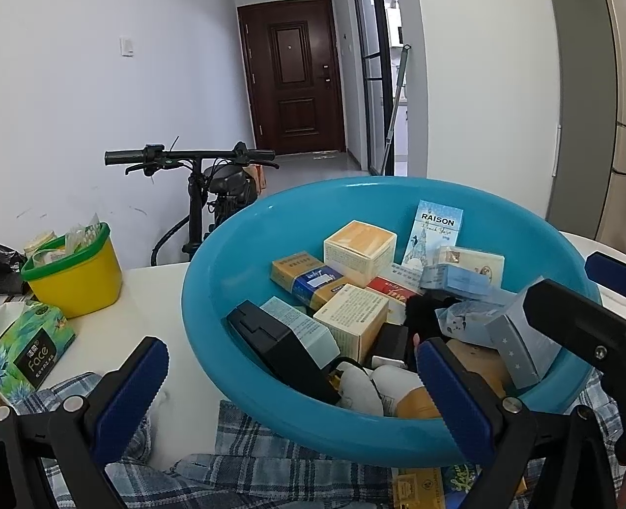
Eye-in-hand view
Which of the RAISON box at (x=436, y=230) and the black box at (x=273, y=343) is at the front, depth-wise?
The black box
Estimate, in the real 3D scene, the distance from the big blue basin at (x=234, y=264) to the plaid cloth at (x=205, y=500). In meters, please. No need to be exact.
Around 0.20 m
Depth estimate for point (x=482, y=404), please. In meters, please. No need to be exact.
Around 0.07 m
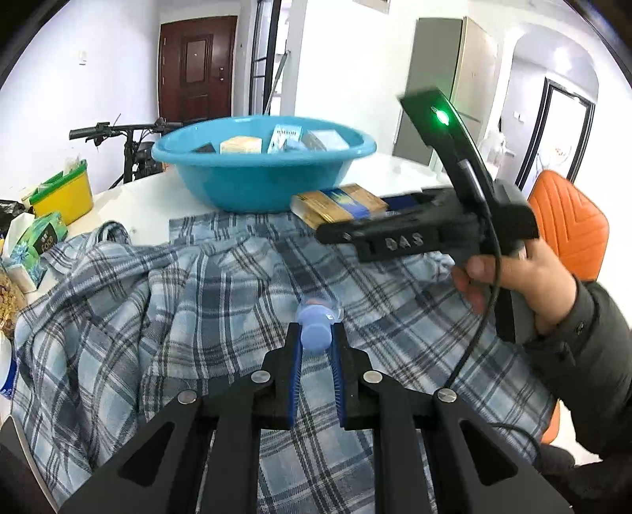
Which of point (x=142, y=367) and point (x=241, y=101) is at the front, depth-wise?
Point (x=142, y=367)
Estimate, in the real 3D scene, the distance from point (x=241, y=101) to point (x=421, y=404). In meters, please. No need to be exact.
Around 3.68 m
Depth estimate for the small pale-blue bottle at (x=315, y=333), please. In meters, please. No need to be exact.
Around 0.11 m
